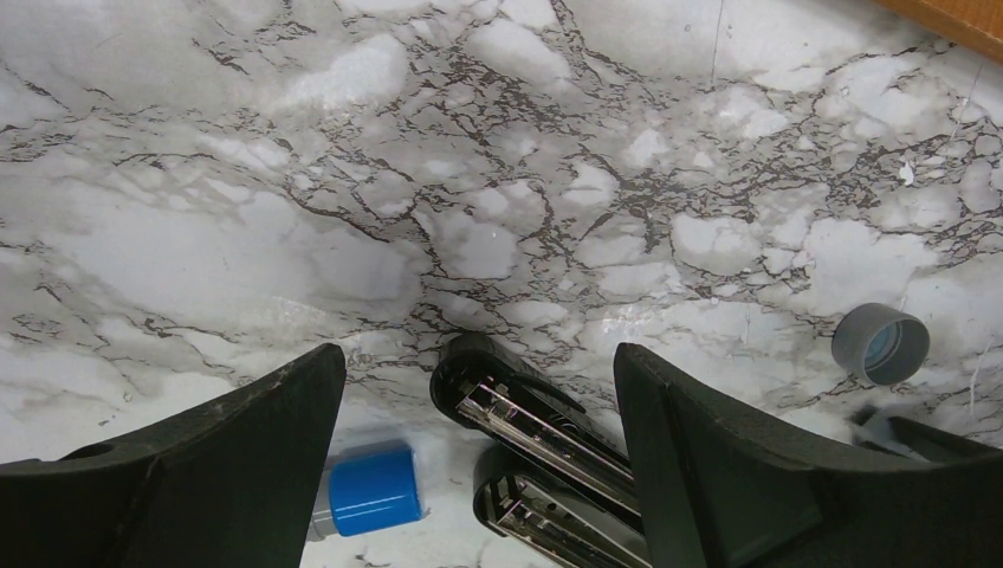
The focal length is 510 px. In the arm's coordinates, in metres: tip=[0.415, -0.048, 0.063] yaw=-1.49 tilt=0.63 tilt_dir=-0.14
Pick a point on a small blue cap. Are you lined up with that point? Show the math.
Small blue cap: pixel (374, 484)
Where the gripper would land if lowered straight down: (466, 308)
Offset right in the image ~ -0.036 m
Offset up in the image ~ -0.061 m
Image right, in the arm's axes = (cos(yaw), sin(yaw)) = (cos(-1.49), sin(-1.49)) = (0.081, -0.997)
Image up, in the arm's axes = (-sin(yaw), cos(yaw)) = (0.997, 0.081)
Move = offset right * image right + offset up * image up = -0.036 * (0.081, -0.997) + (-0.061) * (0.997, 0.081) = (-0.064, 0.031) m
Target = tip + move = (0.415, -0.048) + (-0.064, 0.031) = (0.351, -0.017) m
Distance to move = sqrt((-0.064)**2 + 0.031**2) = 0.071 m
Lined up (within 0.02 m)? 0.071 >= 0.02, so no
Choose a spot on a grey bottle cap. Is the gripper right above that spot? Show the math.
Grey bottle cap: pixel (882, 337)
Where the gripper would land if lowered straight down: (466, 308)
Offset right in the image ~ 0.183 m
Offset up in the image ~ -0.021 m
Image right, in the arm's axes = (cos(yaw), sin(yaw)) = (cos(-1.49), sin(-1.49)) = (0.081, -0.997)
Image up, in the arm's axes = (-sin(yaw), cos(yaw)) = (0.997, 0.081)
Move = offset right * image right + offset up * image up = 0.183 * (0.081, -0.997) + (-0.021) * (0.997, 0.081) = (-0.006, -0.184) m
Target = tip + move = (0.415, -0.048) + (-0.006, -0.184) = (0.409, -0.232) m
Distance to move = sqrt((-0.006)**2 + (-0.184)**2) = 0.184 m
Lined up (within 0.02 m)? 0.184 >= 0.02, so no
